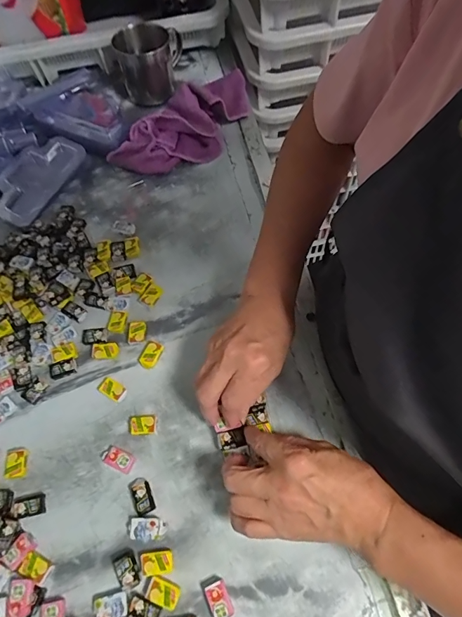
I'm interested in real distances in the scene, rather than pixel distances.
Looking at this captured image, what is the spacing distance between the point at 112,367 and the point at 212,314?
124 millimetres

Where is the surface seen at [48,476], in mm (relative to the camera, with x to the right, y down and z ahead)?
(-179, 165, 389)

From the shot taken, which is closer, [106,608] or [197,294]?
[106,608]

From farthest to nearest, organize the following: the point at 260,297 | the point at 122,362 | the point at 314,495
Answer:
the point at 122,362 → the point at 260,297 → the point at 314,495

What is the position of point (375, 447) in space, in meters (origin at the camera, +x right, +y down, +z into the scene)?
(0.130, 0.125, 0.358)

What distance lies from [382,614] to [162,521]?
19.7cm

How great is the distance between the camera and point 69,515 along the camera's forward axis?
0.369 meters

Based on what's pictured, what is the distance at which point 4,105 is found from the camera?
60.4 cm

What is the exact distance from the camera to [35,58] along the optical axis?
2.141ft

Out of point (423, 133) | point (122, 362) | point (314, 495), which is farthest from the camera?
point (122, 362)

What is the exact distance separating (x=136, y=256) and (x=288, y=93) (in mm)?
412

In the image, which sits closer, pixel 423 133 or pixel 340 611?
pixel 423 133

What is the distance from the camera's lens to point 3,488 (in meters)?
0.379

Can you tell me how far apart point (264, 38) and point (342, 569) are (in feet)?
2.161

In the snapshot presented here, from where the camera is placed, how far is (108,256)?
1.633ft

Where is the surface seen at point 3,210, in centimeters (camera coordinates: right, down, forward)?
(-30.1, -13.0, 52.6)

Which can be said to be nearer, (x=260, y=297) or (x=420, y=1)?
(x=420, y=1)

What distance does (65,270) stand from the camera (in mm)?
490

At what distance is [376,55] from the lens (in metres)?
0.281

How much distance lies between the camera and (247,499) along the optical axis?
0.319 m

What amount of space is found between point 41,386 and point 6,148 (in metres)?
0.364

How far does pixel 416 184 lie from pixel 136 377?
1.056 feet

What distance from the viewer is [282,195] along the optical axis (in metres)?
0.389
